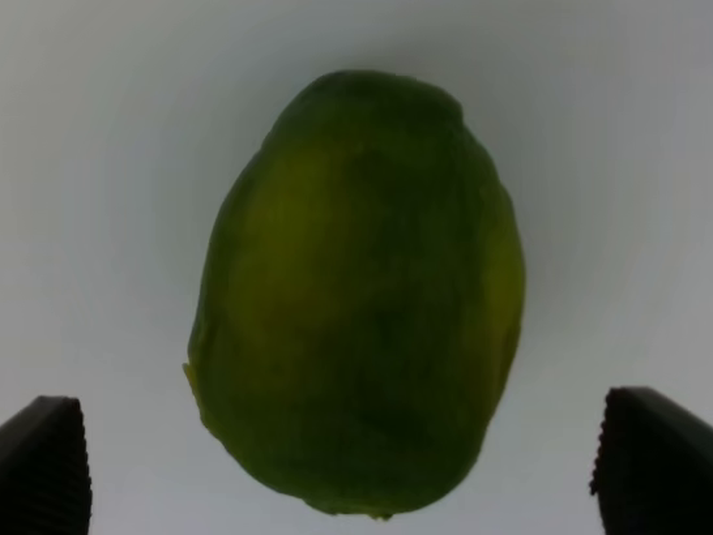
**Question:** What offset, measured in the gripper's frame, separates the fingertips from the green fruit? Use a full sentence.
**Answer:** The TCP reaches the green fruit after a tool-frame translation of 0.2 cm to the right, 0.5 cm up and 1.2 cm forward.

